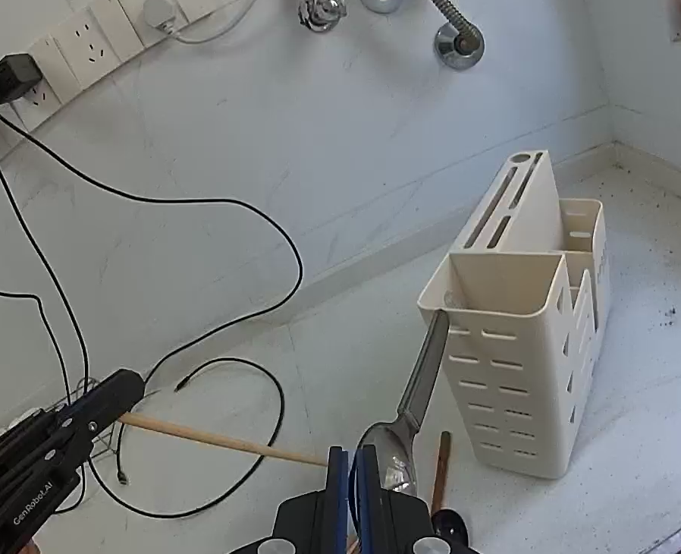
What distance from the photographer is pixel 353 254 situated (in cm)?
63.2

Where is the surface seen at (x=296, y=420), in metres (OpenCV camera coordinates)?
(-0.047, 0.151, 0.478)

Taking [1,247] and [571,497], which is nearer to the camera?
[571,497]

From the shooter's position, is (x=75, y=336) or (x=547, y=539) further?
(x=75, y=336)

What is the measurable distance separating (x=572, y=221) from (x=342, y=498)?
0.38 metres

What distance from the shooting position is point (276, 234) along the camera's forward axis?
0.60m

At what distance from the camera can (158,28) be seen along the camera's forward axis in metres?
0.43

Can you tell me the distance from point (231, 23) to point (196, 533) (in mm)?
543

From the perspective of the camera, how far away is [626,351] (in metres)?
0.37

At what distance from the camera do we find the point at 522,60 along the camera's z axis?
54.4cm

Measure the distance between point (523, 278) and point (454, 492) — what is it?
18.3cm

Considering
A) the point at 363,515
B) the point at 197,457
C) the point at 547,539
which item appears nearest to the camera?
the point at 363,515

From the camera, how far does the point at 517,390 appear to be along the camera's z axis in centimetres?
26.4

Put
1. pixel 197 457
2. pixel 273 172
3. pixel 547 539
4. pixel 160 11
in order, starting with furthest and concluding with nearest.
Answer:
1. pixel 273 172
2. pixel 197 457
3. pixel 160 11
4. pixel 547 539

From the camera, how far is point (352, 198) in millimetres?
594

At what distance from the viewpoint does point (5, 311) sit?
0.55 metres

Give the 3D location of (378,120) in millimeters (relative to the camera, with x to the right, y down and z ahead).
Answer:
(46, -195, 554)

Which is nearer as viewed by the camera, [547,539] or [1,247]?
[547,539]

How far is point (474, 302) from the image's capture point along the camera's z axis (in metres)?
0.31

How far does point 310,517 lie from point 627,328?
16.24 inches

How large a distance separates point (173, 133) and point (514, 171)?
377mm

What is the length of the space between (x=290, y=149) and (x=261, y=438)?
0.34m

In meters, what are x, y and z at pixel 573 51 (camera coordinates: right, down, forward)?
(0.321, -0.332, 0.545)
